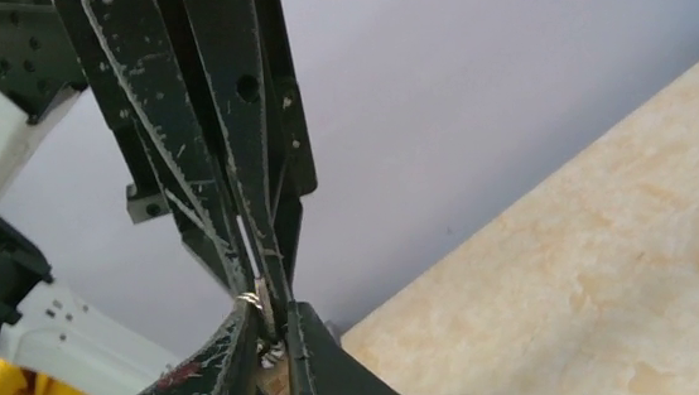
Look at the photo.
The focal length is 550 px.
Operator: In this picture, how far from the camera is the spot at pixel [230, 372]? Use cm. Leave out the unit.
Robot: 9.0
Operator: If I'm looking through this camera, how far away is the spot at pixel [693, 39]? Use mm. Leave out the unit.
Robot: 724
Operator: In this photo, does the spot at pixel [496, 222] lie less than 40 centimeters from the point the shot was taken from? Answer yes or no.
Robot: no
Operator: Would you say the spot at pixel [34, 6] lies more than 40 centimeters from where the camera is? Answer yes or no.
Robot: no
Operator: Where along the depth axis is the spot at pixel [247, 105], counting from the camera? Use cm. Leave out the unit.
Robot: 17.0
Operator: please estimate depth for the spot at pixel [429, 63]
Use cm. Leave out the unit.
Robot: 68.9
